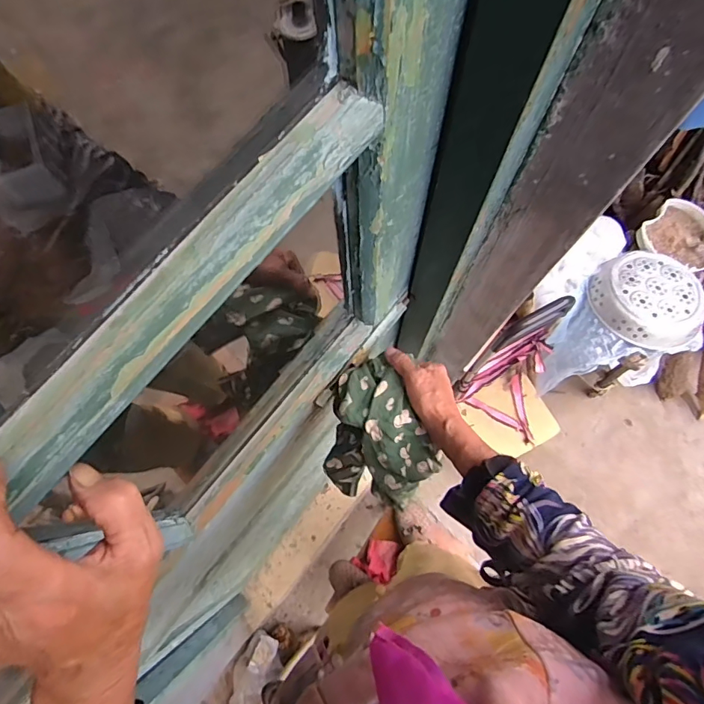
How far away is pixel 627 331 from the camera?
4.022 ft

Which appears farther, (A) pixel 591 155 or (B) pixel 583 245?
(B) pixel 583 245

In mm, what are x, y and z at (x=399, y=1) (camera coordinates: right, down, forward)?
(20, -149, 206)

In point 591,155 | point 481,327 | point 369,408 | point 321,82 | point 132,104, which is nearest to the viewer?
point 321,82

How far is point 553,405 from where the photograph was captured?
1832 mm

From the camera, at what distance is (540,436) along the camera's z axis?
63.71 inches

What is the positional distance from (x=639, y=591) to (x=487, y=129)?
0.34m

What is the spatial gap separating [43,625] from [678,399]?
2132 mm

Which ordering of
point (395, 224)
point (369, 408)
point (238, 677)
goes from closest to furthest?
point (395, 224) < point (369, 408) < point (238, 677)

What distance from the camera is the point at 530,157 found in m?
0.38

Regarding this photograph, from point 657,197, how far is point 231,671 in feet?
6.87

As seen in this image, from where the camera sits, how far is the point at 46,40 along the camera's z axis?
6.385 ft

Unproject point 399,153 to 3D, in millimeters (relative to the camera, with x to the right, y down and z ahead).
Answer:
(31, -129, 311)

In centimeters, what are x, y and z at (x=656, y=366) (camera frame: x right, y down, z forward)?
(110.2, 5.6, 170.3)

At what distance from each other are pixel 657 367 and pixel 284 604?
62.69 inches

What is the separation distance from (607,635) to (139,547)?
302 millimetres

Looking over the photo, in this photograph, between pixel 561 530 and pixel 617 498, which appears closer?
pixel 561 530

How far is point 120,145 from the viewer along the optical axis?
86.73 inches

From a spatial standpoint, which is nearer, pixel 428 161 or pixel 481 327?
pixel 428 161

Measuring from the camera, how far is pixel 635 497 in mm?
1770

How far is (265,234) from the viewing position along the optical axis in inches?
9.25

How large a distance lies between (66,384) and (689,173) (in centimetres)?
171.9

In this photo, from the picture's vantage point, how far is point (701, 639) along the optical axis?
0.26 meters
